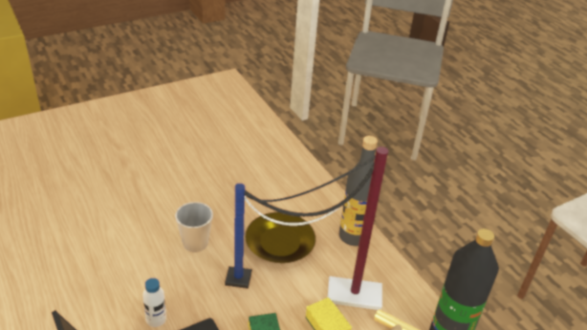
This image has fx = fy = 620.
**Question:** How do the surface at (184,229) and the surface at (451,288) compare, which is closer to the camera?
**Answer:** the surface at (451,288)

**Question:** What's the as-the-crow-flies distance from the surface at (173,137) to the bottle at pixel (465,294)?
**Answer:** approximately 0.99 meters

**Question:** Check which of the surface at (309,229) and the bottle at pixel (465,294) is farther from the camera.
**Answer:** the surface at (309,229)

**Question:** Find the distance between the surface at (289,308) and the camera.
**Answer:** approximately 1.39 meters

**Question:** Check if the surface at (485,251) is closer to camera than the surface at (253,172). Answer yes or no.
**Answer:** yes

